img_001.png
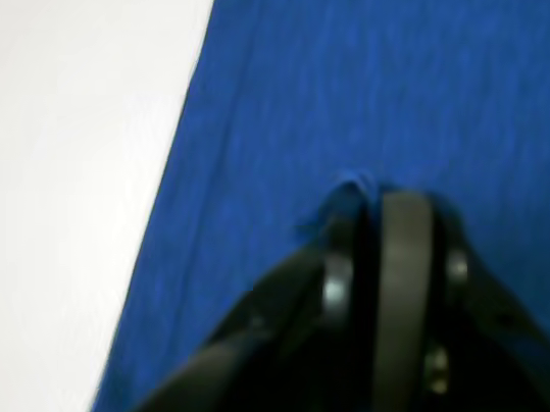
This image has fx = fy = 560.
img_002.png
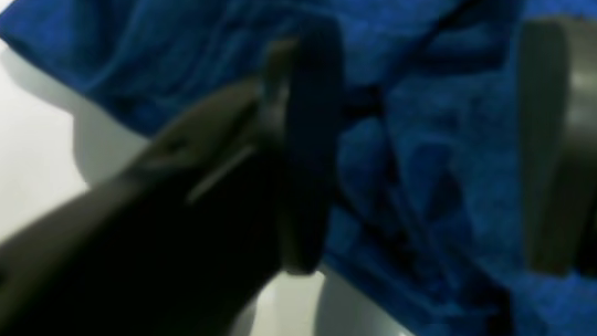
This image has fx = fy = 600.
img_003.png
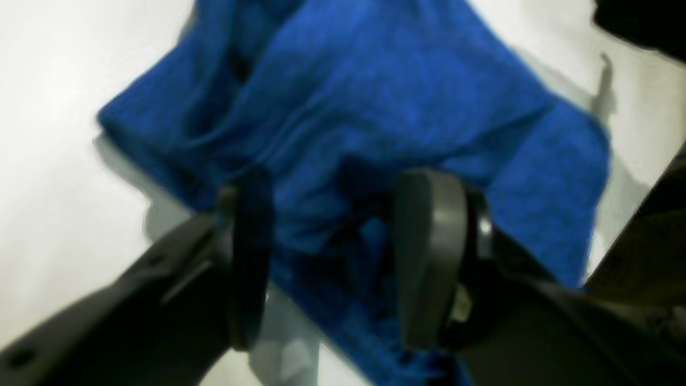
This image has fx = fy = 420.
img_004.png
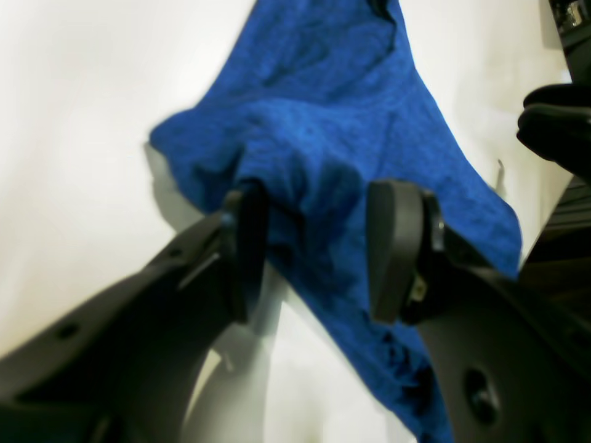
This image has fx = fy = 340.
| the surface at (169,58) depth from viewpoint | 14.2 centimeters. |
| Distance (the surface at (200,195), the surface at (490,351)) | 10.5 centimeters. |
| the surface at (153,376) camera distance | 6.9 centimeters. |
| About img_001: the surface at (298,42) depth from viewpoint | 22.1 centimeters. |
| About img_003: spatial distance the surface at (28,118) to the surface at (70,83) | 1.7 centimeters. |
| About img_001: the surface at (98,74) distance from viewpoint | 23.9 centimeters. |
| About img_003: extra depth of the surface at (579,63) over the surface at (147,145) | 13.6 centimeters. |
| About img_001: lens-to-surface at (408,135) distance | 19.3 centimeters. |
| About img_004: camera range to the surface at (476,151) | 27.6 centimeters. |
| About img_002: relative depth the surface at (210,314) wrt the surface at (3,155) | -8.0 centimeters. |
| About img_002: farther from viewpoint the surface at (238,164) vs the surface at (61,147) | The surface at (61,147). |
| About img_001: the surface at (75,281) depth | 21.0 centimeters. |
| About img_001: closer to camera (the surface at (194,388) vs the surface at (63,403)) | The surface at (194,388). |
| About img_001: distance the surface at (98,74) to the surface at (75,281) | 8.2 centimeters. |
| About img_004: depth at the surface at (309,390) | 15.8 centimeters. |
